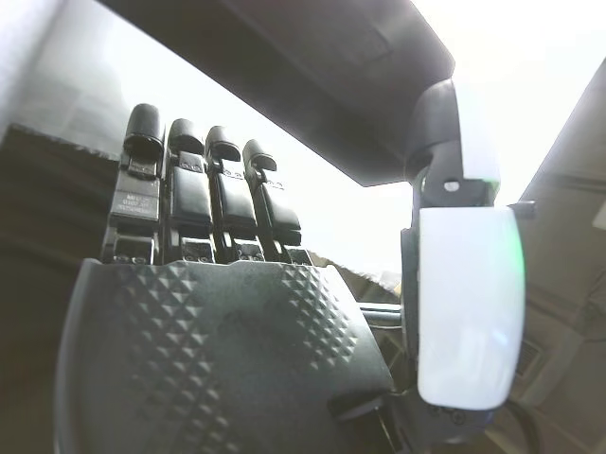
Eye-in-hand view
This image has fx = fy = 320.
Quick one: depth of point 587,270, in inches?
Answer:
61.1 inches
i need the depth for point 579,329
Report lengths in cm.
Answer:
155.9 centimeters
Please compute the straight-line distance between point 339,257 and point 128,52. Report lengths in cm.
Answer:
40.5 centimeters
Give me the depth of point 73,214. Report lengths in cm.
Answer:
63.8 centimeters
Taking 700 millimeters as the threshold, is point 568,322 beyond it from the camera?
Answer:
yes
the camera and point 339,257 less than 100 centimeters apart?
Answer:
yes
